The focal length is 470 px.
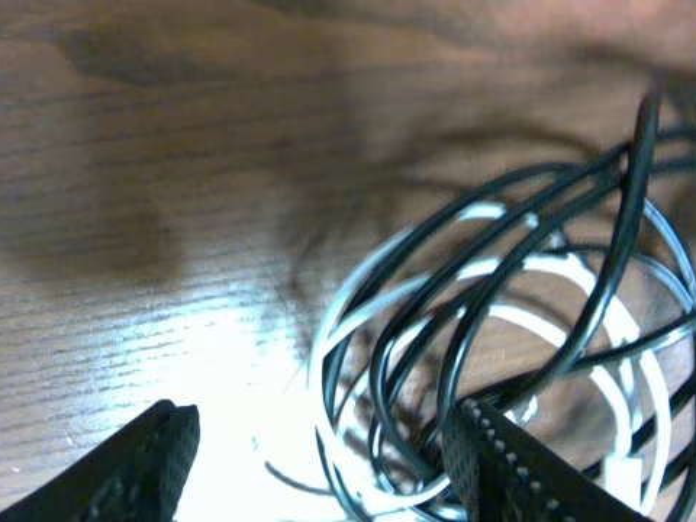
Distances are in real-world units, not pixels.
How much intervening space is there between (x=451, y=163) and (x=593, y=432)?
0.119 meters

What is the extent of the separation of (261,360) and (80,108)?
80 mm

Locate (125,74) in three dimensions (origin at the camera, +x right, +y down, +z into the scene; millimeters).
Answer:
(-53, -44, 109)

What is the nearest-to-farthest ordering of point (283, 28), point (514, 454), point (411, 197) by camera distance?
point (514, 454) → point (283, 28) → point (411, 197)

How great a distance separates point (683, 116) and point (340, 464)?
0.155m

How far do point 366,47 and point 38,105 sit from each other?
81 mm

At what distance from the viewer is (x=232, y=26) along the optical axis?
0.113m

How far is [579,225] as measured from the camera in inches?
6.10

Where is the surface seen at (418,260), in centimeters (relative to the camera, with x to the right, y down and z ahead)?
(2.1, 0.0, 14.2)

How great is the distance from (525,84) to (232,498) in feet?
0.499

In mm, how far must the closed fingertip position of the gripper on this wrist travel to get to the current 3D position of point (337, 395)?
50

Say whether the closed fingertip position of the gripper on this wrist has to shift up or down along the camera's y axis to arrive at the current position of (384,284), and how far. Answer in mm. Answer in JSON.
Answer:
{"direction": "up", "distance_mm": 27}

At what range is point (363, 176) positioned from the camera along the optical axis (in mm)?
131

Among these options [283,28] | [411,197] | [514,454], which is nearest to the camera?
[514,454]

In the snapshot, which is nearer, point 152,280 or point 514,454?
point 514,454

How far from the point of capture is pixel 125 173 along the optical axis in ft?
0.374

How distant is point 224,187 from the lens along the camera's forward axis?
12.1 cm

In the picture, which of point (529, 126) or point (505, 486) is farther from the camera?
point (529, 126)

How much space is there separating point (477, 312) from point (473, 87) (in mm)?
63

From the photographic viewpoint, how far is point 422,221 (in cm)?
13.9

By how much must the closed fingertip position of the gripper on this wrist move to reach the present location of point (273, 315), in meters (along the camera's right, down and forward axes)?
(-0.015, -0.018, 0.038)

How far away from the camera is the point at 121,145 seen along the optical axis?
112 millimetres

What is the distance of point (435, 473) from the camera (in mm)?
148

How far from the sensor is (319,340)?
0.133 meters

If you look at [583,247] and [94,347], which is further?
[583,247]

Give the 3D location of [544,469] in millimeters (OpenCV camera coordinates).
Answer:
(28, 30, 68)

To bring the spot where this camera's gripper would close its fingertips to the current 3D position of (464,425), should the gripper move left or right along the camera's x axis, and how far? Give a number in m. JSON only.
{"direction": "right", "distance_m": 0.029}
